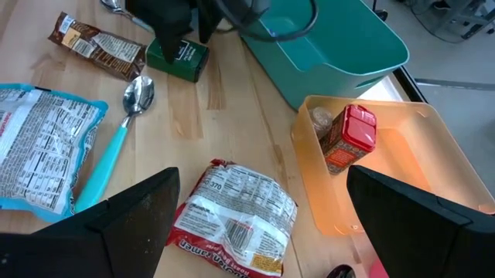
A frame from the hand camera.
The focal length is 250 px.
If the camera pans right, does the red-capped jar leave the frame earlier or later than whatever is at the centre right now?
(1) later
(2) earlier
1
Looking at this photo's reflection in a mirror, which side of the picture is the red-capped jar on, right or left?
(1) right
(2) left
2
